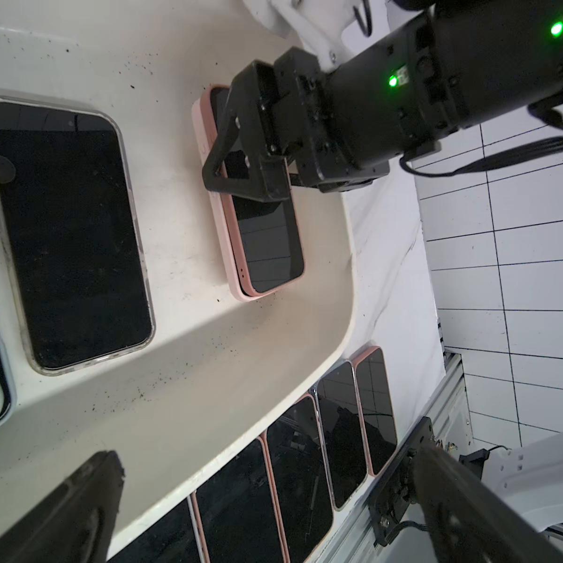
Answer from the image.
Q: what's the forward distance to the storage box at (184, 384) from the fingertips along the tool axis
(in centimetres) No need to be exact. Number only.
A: 13
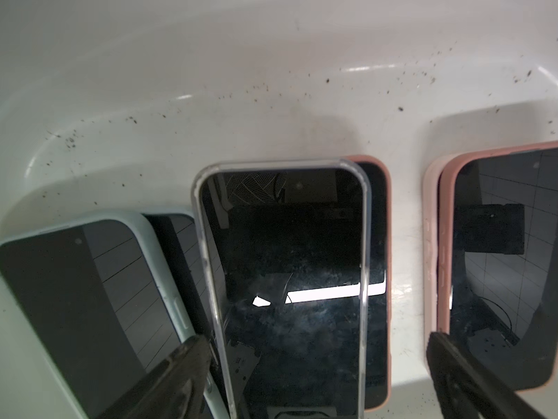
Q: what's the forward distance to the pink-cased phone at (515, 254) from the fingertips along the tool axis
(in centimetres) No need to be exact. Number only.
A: 4
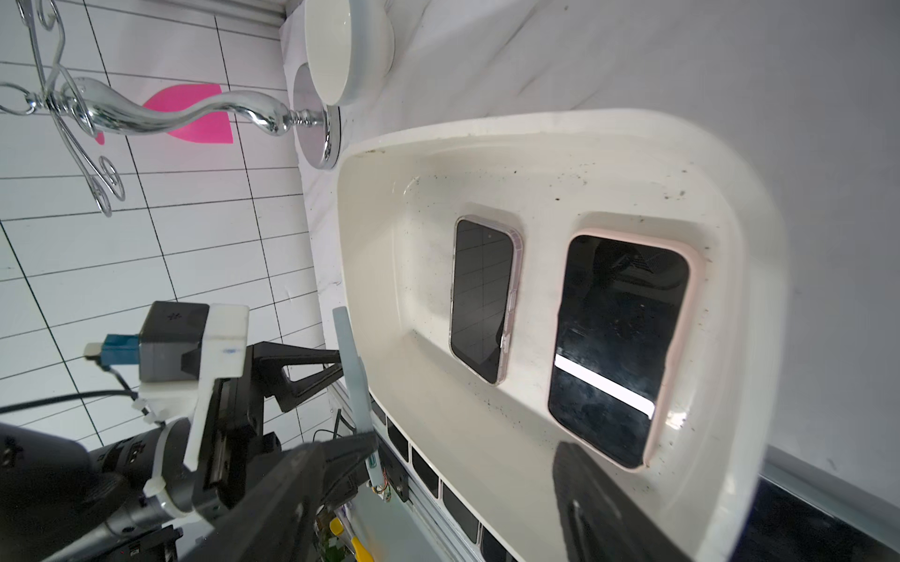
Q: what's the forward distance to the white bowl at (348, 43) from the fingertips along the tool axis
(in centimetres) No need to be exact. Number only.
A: 29
